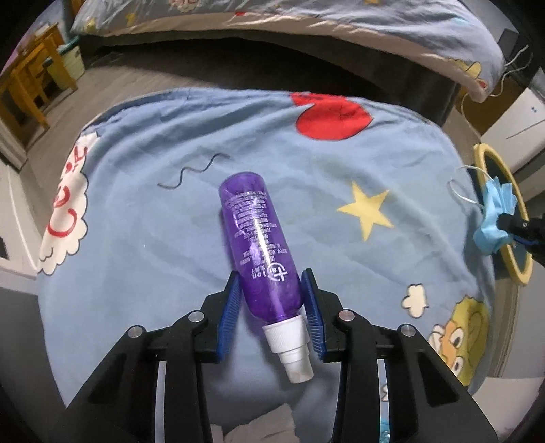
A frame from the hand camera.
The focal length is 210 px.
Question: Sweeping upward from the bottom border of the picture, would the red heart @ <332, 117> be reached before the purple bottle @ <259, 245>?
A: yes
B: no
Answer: B

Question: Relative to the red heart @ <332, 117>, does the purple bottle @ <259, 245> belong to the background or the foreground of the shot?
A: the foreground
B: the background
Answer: A

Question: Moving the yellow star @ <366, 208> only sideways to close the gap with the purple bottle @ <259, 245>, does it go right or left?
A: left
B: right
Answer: A

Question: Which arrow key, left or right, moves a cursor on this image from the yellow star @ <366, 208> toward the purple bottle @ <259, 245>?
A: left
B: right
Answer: A

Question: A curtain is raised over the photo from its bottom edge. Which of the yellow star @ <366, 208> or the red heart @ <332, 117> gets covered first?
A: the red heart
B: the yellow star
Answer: B

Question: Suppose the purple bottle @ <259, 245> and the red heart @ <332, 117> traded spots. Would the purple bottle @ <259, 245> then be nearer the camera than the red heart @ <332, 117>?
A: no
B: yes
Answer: A

